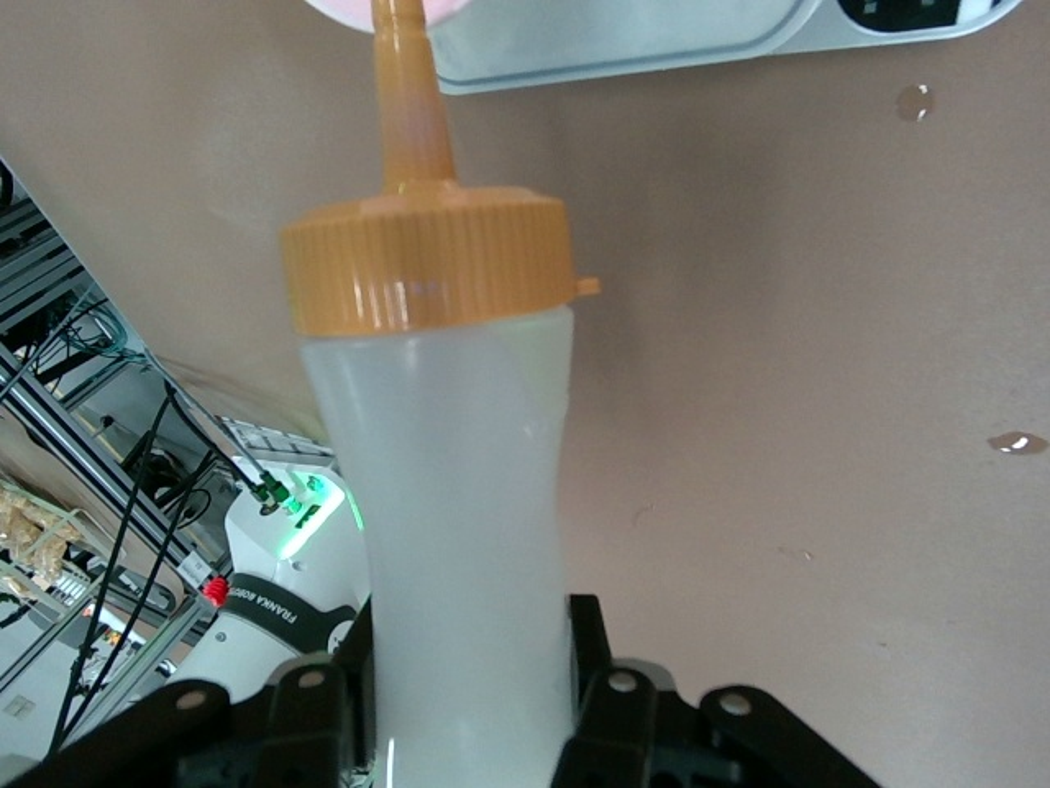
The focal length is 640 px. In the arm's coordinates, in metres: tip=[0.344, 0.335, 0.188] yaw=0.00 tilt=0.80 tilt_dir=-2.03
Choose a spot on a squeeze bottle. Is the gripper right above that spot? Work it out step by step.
Squeeze bottle: pixel (461, 542)
Going straight down, the gripper lands at: (678, 237)
Gap right in the picture ≈ 0.009 m (measured parallel to the ground, though from here the point appears left of the landing spot)
Gap up in the picture ≈ 0.077 m (measured parallel to the ground, though from here the point appears below the landing spot)
Picture right, in the arm's axes = (cos(yaw), sin(yaw)) = (cos(0.00), sin(0.00)) = (1.000, 0.000)
Picture up, in the arm's axes = (-sin(yaw), cos(yaw)) = (0.000, 1.000)
Move = gap right × picture right + gap up × picture up = 0.009 × (1.000, 0.000) + 0.077 × (0.000, 1.000) = (0.009, 0.077) m
New position = tip + move = (0.344, 0.335) + (0.009, 0.077) = (0.353, 0.412) m
Length of the move = √(0.009² + 0.077²) = 0.078 m
Lined up (within 0.02 m)? 0.078 ≥ 0.02, so no
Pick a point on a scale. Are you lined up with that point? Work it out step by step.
Scale: pixel (657, 38)
Going straight down, the gripper lands at: (678, 237)
Gap right in the picture ≈ -0.014 m
Gap up in the picture ≈ 0.091 m
Picture right, in the arm's axes = (cos(yaw), sin(yaw)) = (cos(0.00), sin(0.00)) = (1.000, 0.000)
Picture up, in the arm's axes = (-sin(yaw), cos(yaw)) = (0.000, 1.000)
Move = gap right × picture right + gap up × picture up = -0.014 × (1.000, 0.000) + 0.091 × (0.000, 1.000) = (-0.014, 0.091) m
New position = tip + move = (0.344, 0.335) + (-0.014, 0.091) = (0.330, 0.426) m
Length of the move = √((-0.014)² + 0.091²) = 0.092 m
Lined up (within 0.02 m)? 0.092 ≥ 0.02, so no
